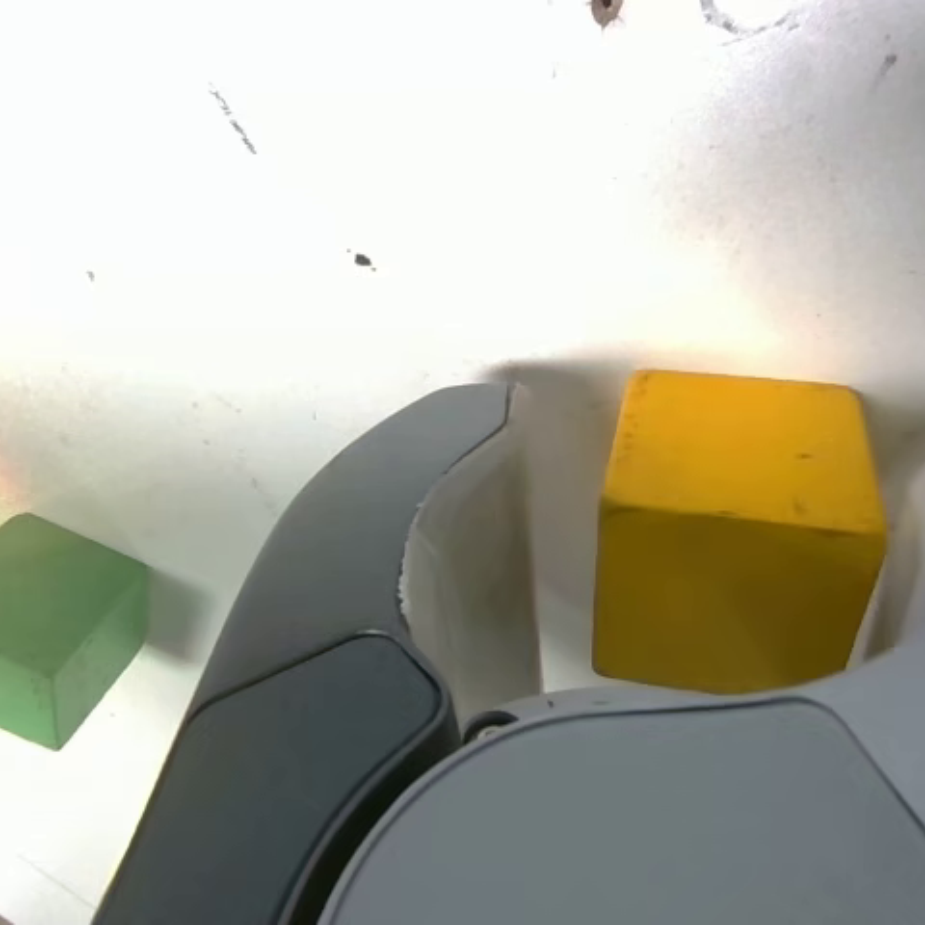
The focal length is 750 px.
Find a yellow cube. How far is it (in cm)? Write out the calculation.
Position in the image: (740, 548)
Edges: (601, 525), (885, 547)
Apparent size = sqrt((885 - 601)**2 + (547 - 525)**2) = 285 px
Real size ~ 3.7 cm
Distance = focal length * real size / apparent size = 750 * 3.7 / 285 = 9.7 cm
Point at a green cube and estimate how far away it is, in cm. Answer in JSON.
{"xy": [33, 625], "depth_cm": 18.7}
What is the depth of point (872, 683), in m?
0.06
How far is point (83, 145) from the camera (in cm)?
13.8
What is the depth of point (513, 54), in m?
0.11
